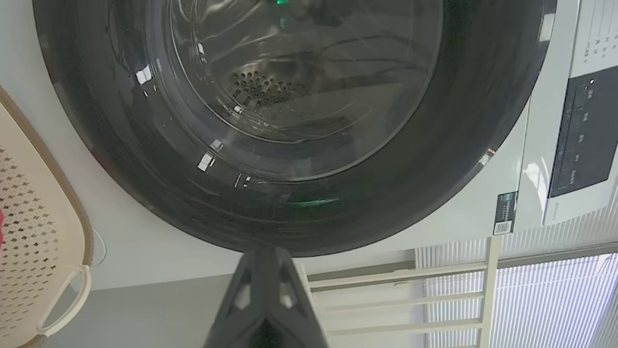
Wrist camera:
3D distance between the point at (x=94, y=214) and the point at (x=111, y=126) (inches) ... 6
the point at (x=286, y=160) depth (from camera) (inches) ... 20
the point at (x=369, y=90) camera range (inches) ... 19
